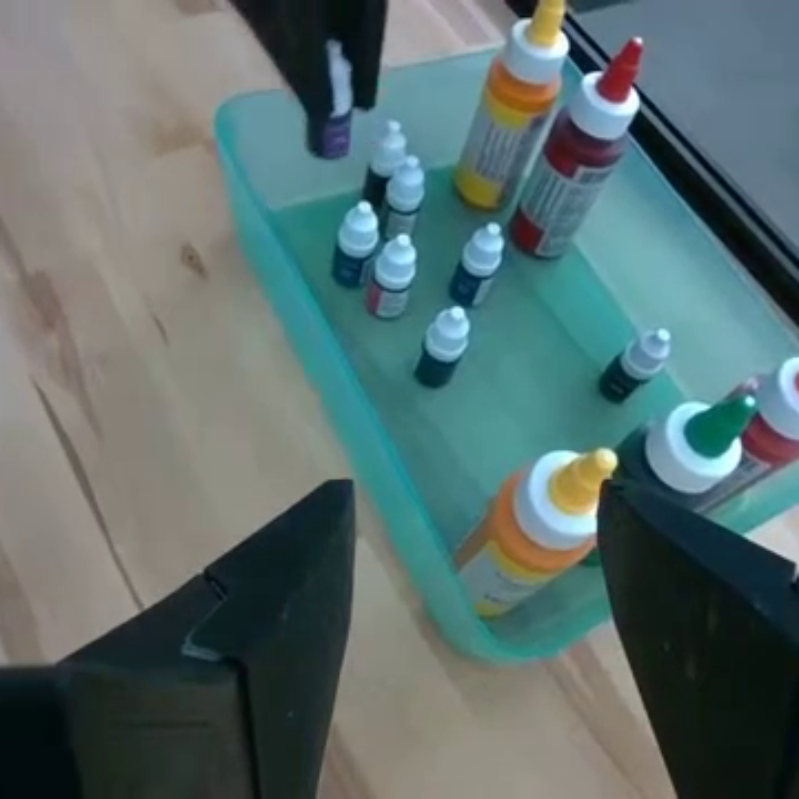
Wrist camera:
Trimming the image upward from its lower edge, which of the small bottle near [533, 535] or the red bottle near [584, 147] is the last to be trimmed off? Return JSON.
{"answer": "the red bottle"}
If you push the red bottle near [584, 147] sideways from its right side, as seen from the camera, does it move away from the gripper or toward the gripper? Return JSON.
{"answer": "toward the gripper"}
